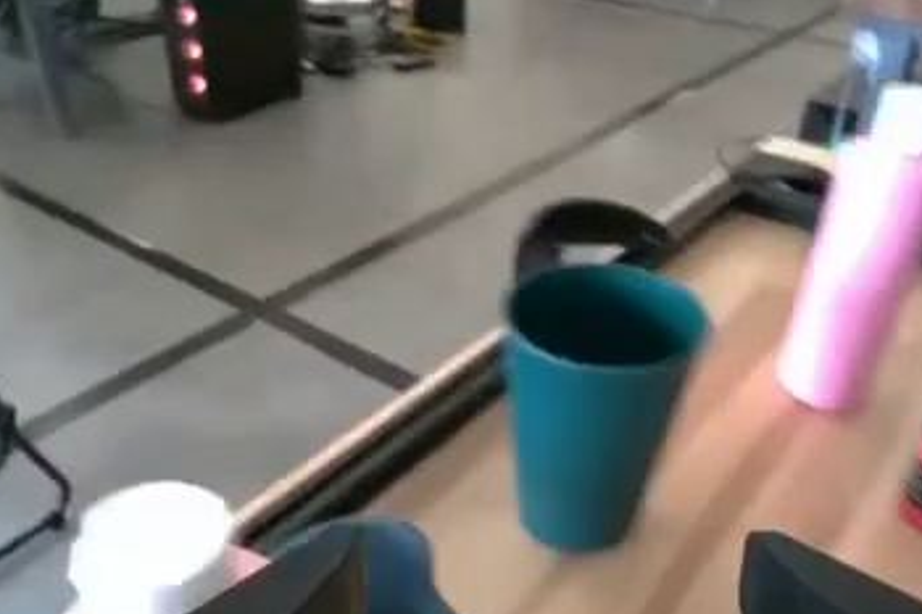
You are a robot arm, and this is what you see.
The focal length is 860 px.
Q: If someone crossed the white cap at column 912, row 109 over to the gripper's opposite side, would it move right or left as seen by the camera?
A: Left.
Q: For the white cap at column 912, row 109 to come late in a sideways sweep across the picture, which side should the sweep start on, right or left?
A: Left.
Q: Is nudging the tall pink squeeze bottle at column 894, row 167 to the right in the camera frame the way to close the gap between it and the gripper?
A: No.
